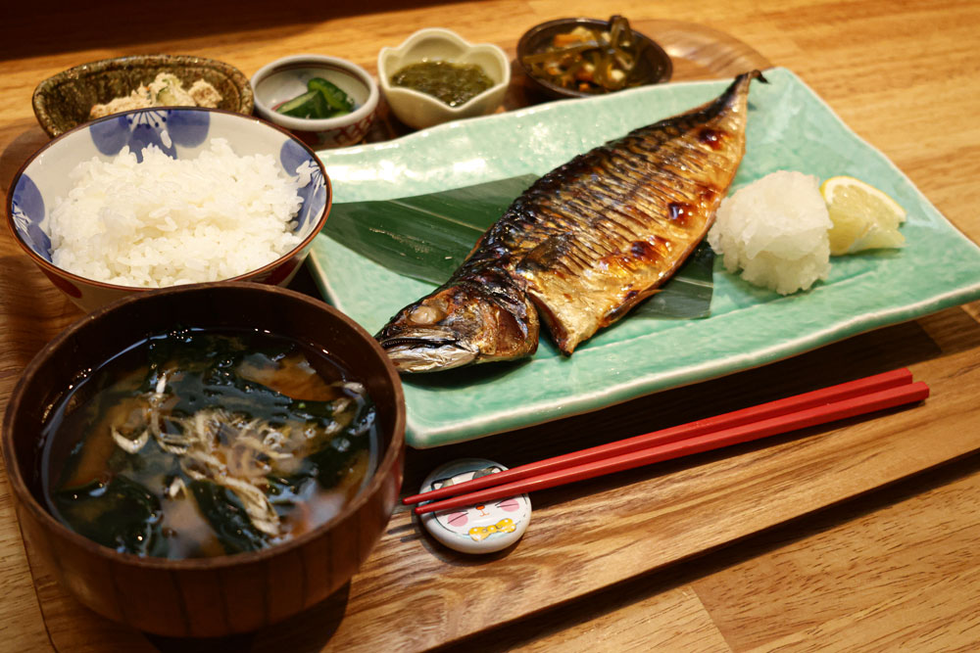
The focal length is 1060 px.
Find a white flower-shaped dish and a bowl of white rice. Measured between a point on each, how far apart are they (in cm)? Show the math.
White flower-shaped dish: pixel (442, 51), depth: about 61.1 cm
Bowl of white rice: pixel (169, 204), depth: about 42.2 cm
Offset in the image plane: about 14.9 cm
Depth offset = 61.1 - 42.2 = 18.9 cm
Straight-line distance = sqrt(offset in the image plane^2 + depth offset^2) = sqrt(14.9^2 + 18.9^2) = 24.1 cm
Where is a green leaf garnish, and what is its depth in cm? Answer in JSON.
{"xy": [462, 225], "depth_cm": 50.7}
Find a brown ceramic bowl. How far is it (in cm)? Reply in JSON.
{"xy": [126, 78], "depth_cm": 51.5}
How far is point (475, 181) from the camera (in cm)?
53.3
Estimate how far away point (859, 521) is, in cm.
43.1
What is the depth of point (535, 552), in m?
0.395
